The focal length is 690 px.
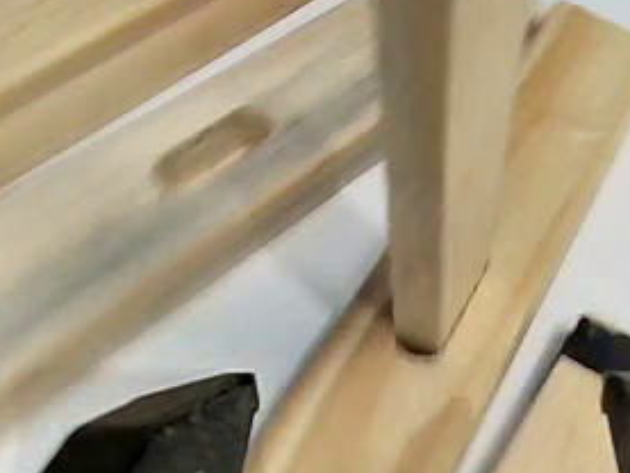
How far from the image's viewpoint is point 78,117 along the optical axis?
180mm

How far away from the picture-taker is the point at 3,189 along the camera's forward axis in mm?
172

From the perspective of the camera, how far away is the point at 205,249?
0.537ft

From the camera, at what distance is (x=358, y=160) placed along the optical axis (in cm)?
18.4

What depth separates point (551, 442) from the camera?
13.3cm

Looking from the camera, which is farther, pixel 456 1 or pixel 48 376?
pixel 48 376

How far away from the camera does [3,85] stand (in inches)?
6.73

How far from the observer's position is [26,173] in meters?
0.176

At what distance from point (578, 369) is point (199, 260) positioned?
8.8cm

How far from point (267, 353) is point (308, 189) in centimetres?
4.3

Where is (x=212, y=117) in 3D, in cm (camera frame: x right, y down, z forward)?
(-2.3, -2.8, 18.4)

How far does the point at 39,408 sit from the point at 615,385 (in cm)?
11.6

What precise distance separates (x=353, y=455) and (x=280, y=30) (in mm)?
122

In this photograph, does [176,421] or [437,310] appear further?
[437,310]

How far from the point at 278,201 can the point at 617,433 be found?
0.102 metres

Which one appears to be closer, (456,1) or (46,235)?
(456,1)

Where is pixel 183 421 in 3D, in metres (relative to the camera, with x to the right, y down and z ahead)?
(-0.015, 0.021, 0.081)

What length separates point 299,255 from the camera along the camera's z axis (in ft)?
0.565

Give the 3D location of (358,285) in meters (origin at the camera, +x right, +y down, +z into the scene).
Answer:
(0.010, 0.011, 0.165)

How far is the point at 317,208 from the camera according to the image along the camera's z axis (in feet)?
0.593

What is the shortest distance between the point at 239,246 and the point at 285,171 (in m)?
0.021
